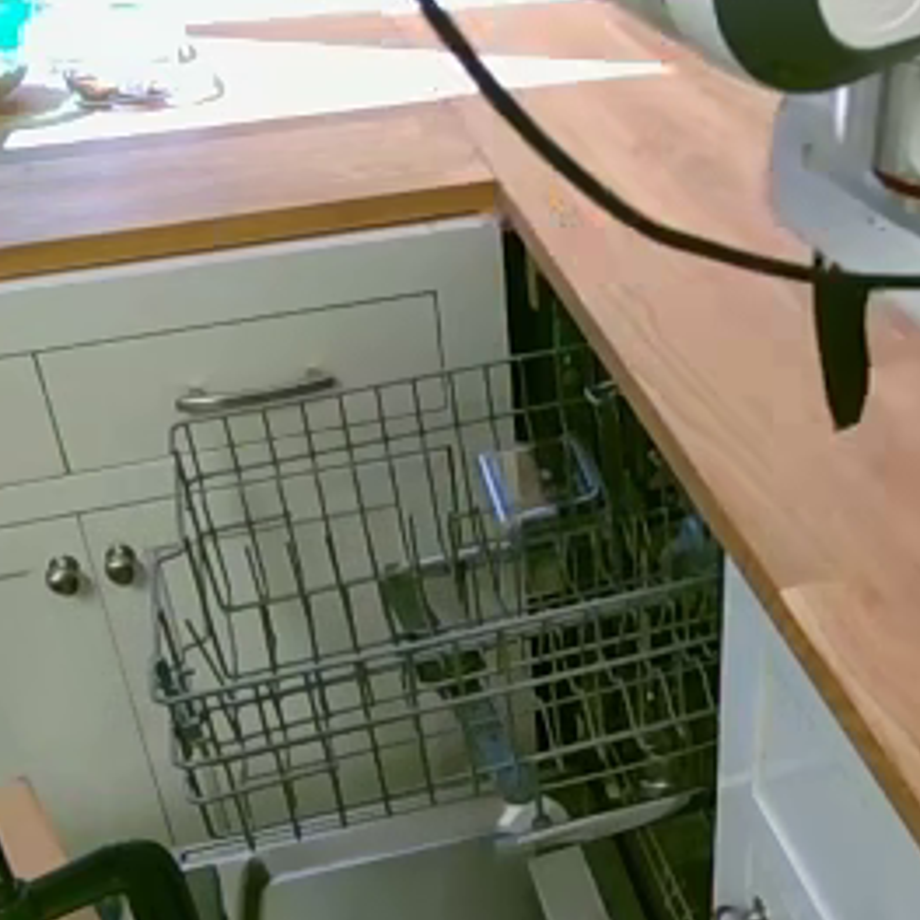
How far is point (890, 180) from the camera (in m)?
0.527
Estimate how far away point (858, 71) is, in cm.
41.6
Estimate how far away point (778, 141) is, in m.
0.609
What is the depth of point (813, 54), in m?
0.406
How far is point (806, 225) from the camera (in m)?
0.613
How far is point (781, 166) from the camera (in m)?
0.614
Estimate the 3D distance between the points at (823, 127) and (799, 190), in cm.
3.9
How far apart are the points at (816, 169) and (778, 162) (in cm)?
2.9
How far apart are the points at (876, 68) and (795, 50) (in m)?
0.029
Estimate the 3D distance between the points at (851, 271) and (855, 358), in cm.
5.1
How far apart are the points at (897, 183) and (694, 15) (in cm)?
13.9
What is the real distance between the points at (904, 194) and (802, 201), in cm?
9.0
